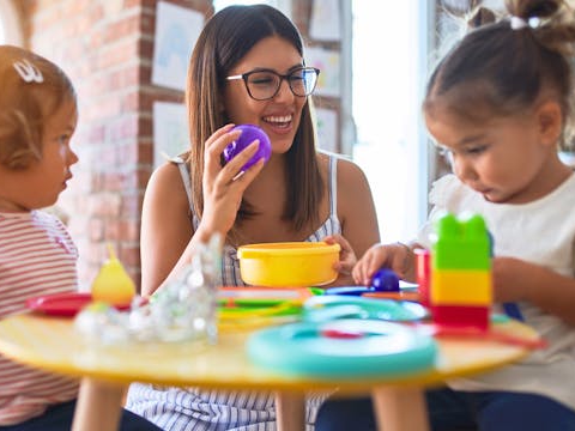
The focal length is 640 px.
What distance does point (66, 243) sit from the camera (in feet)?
3.19

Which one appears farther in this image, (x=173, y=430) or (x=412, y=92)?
(x=412, y=92)

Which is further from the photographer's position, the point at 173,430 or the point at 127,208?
the point at 127,208

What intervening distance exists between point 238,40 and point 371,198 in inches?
18.0

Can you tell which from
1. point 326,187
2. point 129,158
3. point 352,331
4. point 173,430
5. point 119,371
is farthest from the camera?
point 129,158

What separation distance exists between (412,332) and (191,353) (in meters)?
0.19

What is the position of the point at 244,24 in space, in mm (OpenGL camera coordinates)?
(-84, 375, -1245)

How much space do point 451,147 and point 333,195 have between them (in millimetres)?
528

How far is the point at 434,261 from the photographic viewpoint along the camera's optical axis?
0.60 m

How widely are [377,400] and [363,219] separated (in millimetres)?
880

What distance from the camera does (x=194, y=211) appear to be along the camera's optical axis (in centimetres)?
129

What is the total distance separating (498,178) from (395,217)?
98.4 inches

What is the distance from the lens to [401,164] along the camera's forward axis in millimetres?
3331

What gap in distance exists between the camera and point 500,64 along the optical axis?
0.83m

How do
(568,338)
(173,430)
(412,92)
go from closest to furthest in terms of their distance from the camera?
(568,338), (173,430), (412,92)

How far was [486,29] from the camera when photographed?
0.88 meters

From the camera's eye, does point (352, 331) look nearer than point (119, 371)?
No

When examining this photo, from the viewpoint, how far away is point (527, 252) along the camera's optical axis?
0.83 meters

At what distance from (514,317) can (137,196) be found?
144 cm

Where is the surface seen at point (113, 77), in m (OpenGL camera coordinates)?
(-0.58, 0.46, -2.08)

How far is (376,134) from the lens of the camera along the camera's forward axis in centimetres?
317

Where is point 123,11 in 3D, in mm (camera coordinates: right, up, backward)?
(-530, 662, -2035)

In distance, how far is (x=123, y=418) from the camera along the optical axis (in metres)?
0.91
